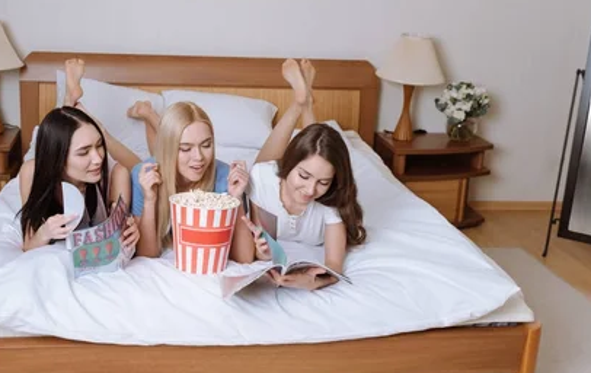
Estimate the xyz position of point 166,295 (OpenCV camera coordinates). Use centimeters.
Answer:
(-34, 28, 220)

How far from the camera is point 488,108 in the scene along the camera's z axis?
4.13 meters

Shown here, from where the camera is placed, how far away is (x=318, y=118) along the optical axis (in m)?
4.08

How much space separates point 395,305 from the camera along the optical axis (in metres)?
2.29

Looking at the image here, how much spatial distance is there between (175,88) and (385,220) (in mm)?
1446

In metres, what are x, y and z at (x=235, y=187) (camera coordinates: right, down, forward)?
(-0.17, 0.00, 2.37)

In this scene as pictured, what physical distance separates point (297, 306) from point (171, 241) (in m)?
0.49

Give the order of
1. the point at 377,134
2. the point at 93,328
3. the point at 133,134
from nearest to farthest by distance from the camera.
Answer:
the point at 93,328 → the point at 133,134 → the point at 377,134

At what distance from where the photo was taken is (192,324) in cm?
216

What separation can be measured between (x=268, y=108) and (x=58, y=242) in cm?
162

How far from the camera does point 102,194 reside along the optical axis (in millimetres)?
2379

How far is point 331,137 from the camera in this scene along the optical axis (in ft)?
7.61

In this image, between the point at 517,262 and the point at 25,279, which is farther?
the point at 517,262

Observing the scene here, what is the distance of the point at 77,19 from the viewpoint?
3.86m

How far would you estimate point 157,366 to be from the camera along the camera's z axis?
220 cm

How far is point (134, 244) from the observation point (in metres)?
2.33

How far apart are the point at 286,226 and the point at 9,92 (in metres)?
1.99

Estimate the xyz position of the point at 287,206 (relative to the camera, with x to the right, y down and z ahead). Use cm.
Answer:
(-2, 6, 247)

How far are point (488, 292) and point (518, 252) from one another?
1599 mm

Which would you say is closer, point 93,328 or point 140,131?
point 93,328

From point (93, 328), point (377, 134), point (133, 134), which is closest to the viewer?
point (93, 328)

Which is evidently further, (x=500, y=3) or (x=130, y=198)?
(x=500, y=3)

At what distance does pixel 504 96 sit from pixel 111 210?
8.70ft
